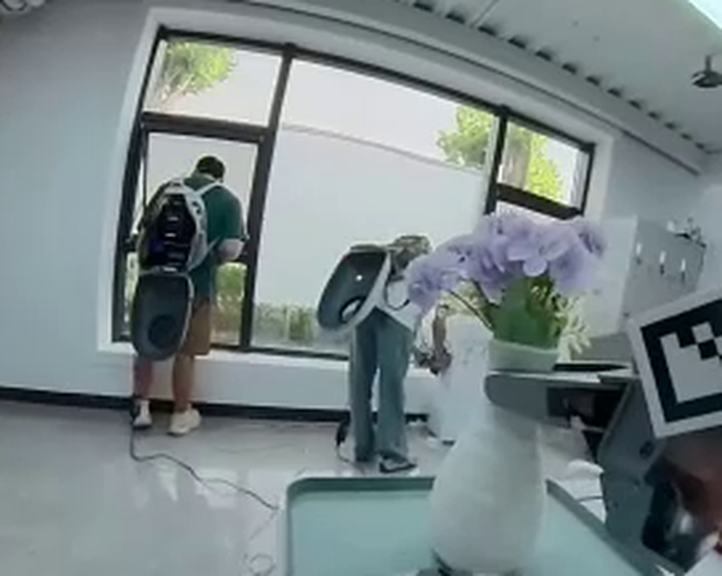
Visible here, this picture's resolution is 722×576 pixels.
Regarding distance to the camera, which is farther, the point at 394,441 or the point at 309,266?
the point at 309,266

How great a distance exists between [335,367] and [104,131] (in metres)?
2.095

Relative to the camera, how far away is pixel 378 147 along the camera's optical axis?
9.646 ft

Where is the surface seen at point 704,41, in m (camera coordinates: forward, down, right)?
(1.780, -1.637, 1.932)

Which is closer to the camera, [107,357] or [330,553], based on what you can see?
[330,553]

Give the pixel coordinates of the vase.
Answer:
(489,487)

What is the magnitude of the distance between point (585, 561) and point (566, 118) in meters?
3.399

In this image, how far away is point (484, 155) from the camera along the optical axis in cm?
309.0

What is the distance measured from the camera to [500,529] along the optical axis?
258mm

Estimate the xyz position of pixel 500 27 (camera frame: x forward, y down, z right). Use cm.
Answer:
(251.2, -182.6, 86.3)

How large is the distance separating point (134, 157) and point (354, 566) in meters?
2.995

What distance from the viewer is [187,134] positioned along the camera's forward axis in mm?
2699

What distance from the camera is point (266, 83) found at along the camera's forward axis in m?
2.780

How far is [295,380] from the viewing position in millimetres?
2619

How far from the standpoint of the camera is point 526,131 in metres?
3.151

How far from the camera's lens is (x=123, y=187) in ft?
8.499

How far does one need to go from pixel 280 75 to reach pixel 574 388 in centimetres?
305.7

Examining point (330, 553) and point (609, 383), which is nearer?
point (609, 383)
